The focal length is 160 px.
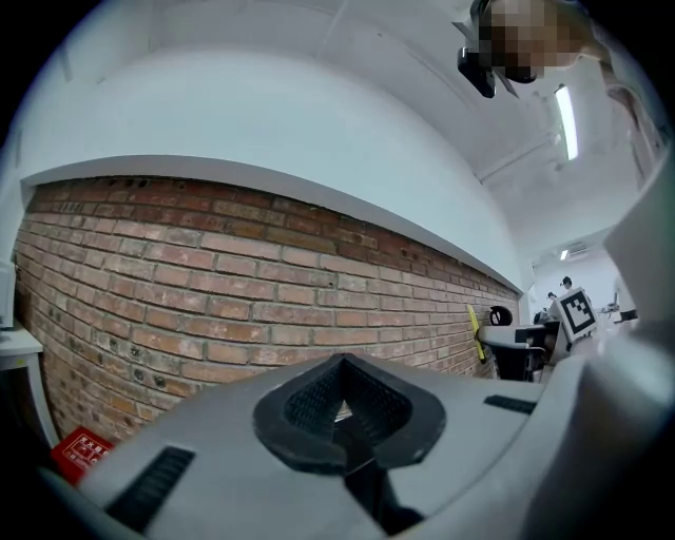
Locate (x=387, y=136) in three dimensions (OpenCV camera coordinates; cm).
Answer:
(25.1, -69.4, 65.7)

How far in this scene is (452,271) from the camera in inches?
33.41

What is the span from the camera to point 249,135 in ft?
1.122

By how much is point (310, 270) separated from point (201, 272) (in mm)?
313

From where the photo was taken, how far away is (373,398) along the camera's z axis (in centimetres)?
7.0

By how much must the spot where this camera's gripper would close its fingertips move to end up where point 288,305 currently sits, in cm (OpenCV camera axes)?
(-15.1, 4.5, 32.6)

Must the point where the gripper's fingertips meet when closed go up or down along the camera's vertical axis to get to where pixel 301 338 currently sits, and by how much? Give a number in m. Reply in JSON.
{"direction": "down", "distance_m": 0.138}

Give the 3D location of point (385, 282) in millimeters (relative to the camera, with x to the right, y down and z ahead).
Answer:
(181, 43, 601)

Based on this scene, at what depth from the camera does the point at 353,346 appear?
486 millimetres

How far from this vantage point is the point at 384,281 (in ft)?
1.969

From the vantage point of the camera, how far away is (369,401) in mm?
72

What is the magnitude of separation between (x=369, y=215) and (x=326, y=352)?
470mm

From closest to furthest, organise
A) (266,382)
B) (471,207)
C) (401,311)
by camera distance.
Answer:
(266,382) < (401,311) < (471,207)

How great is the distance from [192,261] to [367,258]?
1.856ft

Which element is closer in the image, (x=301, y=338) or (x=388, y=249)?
(x=301, y=338)

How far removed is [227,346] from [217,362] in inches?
2.02

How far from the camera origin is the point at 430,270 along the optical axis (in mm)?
745

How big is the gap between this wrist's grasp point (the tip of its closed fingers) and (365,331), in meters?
0.441

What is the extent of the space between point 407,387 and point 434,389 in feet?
0.038

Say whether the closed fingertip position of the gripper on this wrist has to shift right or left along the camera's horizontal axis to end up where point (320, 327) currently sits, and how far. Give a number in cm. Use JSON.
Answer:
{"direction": "left", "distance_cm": 6.4}

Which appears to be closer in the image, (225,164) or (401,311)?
(225,164)

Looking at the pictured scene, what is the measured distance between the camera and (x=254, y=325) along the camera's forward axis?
15.10 inches

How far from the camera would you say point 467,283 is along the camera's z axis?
2.999 feet

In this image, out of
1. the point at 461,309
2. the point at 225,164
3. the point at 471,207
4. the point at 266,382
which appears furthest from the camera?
the point at 471,207

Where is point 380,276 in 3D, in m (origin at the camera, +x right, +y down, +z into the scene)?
(0.158, 0.023, 0.596)

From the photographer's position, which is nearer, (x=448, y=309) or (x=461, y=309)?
(x=448, y=309)

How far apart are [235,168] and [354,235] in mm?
441
